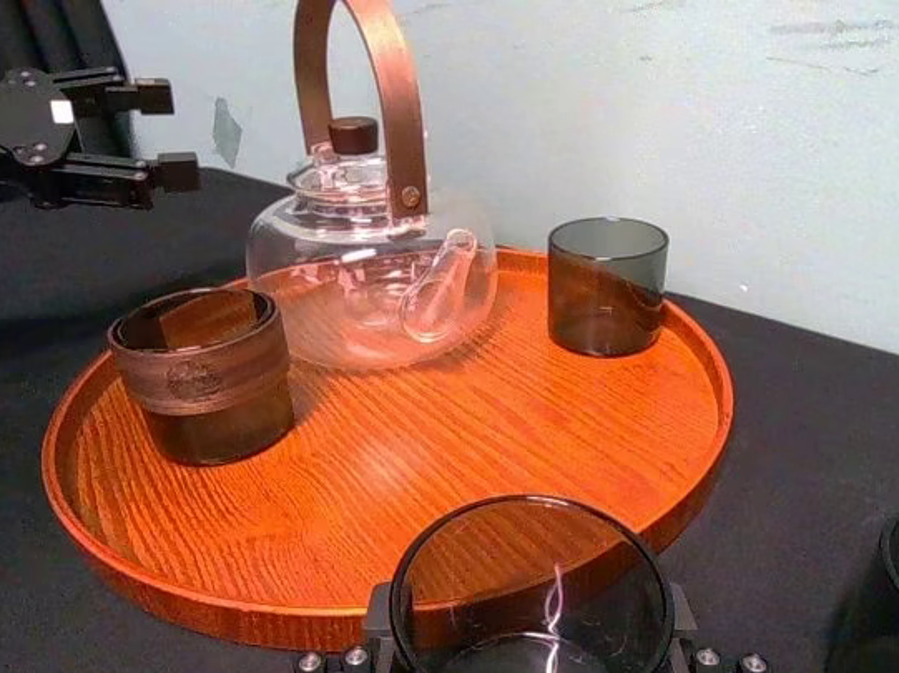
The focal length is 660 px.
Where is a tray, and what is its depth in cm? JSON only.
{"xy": [466, 416], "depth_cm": 32.6}
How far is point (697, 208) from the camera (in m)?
0.43
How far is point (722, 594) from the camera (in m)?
0.23
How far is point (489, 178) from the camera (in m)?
0.53
